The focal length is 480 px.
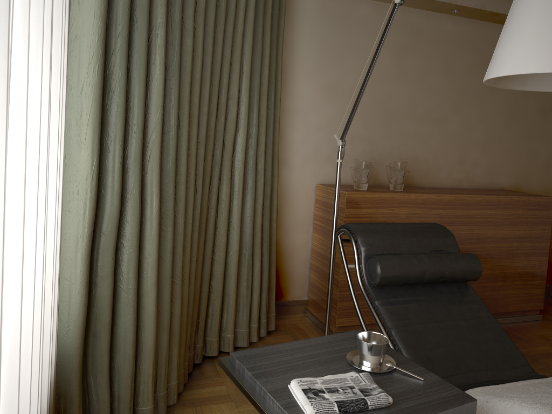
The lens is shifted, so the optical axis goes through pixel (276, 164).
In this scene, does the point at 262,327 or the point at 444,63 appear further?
the point at 444,63

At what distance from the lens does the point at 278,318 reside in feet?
10.3

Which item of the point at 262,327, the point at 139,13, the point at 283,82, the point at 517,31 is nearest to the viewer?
the point at 517,31

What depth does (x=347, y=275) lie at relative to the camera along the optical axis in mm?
2250

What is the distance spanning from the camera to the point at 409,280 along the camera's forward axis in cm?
208

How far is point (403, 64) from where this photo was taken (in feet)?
11.1

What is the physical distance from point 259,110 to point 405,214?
1.13 m

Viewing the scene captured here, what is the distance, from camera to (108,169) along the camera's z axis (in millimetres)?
1626

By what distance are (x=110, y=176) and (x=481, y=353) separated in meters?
1.61

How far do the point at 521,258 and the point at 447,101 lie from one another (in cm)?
122

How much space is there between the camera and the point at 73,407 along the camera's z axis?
1.59m

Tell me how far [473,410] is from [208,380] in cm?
138

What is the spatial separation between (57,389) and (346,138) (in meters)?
2.27

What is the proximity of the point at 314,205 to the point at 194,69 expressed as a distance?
1492 mm

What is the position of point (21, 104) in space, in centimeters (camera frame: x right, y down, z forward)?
(-38, -9, 71)

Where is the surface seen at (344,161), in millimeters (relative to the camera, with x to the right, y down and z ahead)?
(473, -15, 3278)

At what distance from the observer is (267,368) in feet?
4.55

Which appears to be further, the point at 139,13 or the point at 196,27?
the point at 196,27

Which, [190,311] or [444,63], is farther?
[444,63]

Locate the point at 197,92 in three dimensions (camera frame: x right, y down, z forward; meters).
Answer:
(-0.34, -0.31, 2.06)

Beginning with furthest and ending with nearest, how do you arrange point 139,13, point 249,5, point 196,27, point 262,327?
point 262,327, point 249,5, point 196,27, point 139,13

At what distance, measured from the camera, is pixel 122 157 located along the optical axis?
1.65 m

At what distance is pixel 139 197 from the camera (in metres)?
1.74
